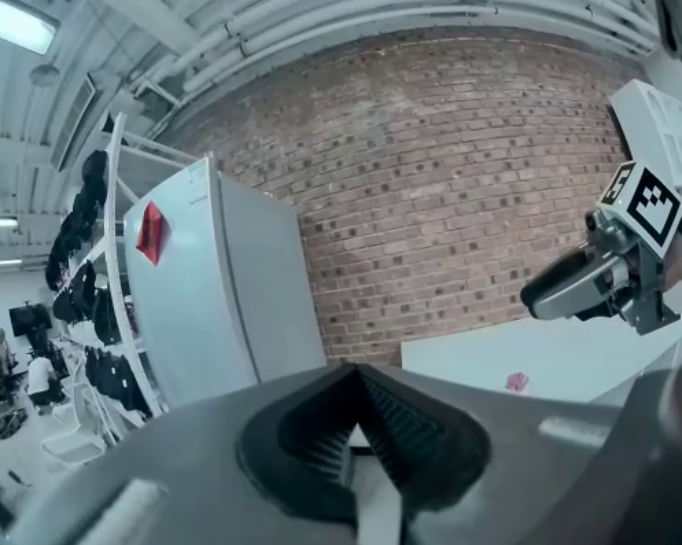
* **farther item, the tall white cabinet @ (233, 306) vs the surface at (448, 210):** the surface at (448, 210)
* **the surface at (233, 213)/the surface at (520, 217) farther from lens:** the surface at (520, 217)
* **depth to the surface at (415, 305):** 93 cm
